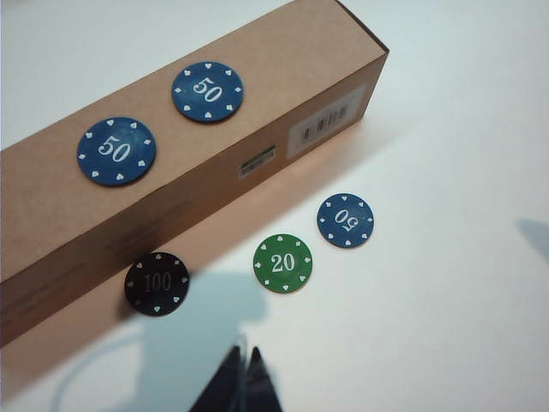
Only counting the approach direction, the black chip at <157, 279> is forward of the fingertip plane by 13 cm.
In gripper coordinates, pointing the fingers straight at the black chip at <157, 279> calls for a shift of 7 cm left and 8 cm down.
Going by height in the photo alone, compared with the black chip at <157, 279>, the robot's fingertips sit lower.
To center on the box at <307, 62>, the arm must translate right.
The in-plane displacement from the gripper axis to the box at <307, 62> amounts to 2 cm right and 4 cm up.
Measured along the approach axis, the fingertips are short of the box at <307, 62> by 18 cm.
